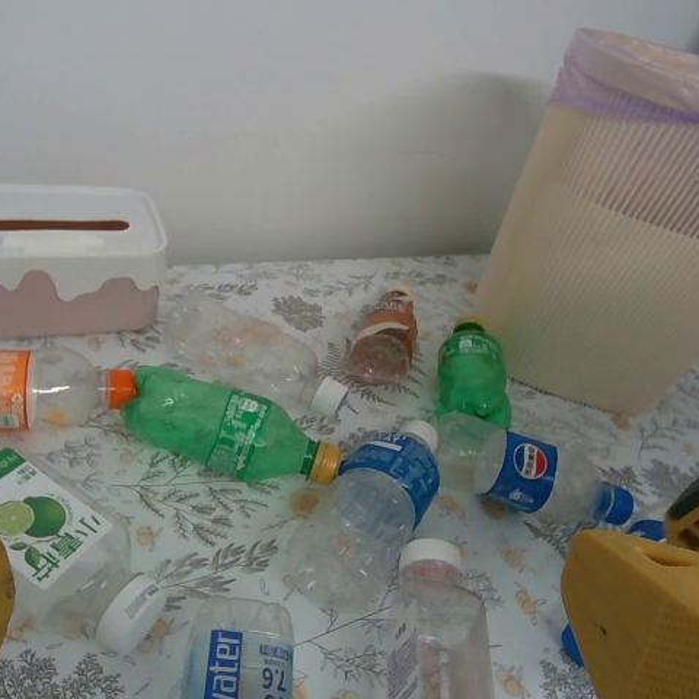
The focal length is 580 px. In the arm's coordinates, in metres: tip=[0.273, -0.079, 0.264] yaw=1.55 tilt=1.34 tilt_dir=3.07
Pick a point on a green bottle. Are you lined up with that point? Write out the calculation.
Green bottle: at (230, 430)
Where the gripper would land, going straight down: below the image
Error right in the image ≈ 0.004 m
Error up in the image ≈ 0.225 m
Image right, in the arm's axes = (cos(yaw), sin(yaw)) = (cos(1.55), sin(1.55)) = (0.021, 1.000)
Image up, in the arm's axes = (-sin(yaw), cos(yaw)) = (-1.000, 0.021)
Move = error right × image right + error up × image up = 0.004 × (0.021, 1.000) + 0.225 × (-1.000, 0.021) = (-0.225, 0.009) m
New position = tip + move = (0.273, -0.079) + (-0.225, 0.009) = (0.048, -0.070) m
Distance to move = √((-0.225)² + 0.009²) = 0.225 m
Lined up (within 0.02 m)? 0.225 ≥ 0.02, so no
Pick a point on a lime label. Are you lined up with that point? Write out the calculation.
Lime label: at (5, 498)
Where the gripper would land, going straight down: below the image
Error right in the image ≈ -0.125 m
Error up in the image ≈ 0.156 m
Image right, in the arm's axes = (cos(yaw), sin(yaw)) = (cos(1.55), sin(1.55)) = (0.021, 1.000)
Image up, in the arm's axes = (-sin(yaw), cos(yaw)) = (-1.000, 0.021)
Move = error right × image right + error up × image up = -0.125 × (0.021, 1.000) + 0.156 × (-1.000, 0.021) = (-0.159, -0.122) m
New position = tip + move = (0.273, -0.079) + (-0.159, -0.122) = (0.114, -0.201) m
Distance to move = √((-0.159)² + (-0.122)²) = 0.200 m
Lined up (within 0.02 m)? 0.200 ≥ 0.02, so no
